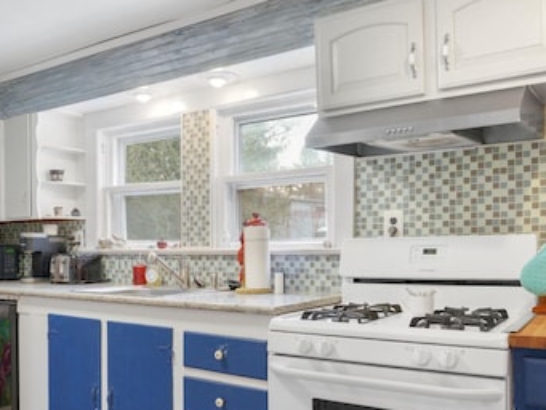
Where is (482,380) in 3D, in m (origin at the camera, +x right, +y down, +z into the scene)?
(0.57, 0.48, 1.54)

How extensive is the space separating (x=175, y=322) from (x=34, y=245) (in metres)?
1.80

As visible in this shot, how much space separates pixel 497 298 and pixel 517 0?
103cm

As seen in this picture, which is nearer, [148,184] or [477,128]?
[477,128]

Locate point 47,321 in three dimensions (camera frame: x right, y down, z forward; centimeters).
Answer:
(-118, 61, 293)

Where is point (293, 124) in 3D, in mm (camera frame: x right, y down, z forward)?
(111, -432, 3056)

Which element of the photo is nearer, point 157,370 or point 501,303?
point 501,303

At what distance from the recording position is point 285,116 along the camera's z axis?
307cm

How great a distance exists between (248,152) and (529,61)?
1.67m

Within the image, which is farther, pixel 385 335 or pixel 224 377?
pixel 224 377

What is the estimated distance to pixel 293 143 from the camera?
3035 millimetres

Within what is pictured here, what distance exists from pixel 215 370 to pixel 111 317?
677mm

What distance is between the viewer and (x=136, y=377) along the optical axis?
2.50 m

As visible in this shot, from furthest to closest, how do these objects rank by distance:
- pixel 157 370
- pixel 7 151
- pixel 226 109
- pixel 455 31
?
pixel 7 151, pixel 226 109, pixel 157 370, pixel 455 31

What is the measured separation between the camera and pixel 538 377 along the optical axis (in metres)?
1.52

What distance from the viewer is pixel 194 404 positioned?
2281 mm

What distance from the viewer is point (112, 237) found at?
12.2ft

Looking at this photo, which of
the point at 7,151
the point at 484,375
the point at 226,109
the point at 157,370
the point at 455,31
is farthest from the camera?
the point at 7,151

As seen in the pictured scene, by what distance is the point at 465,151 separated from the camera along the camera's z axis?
229 centimetres

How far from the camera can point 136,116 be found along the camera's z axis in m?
3.61

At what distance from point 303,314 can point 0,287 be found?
213 centimetres

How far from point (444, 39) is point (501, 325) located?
3.29 ft

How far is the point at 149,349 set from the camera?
96.5 inches
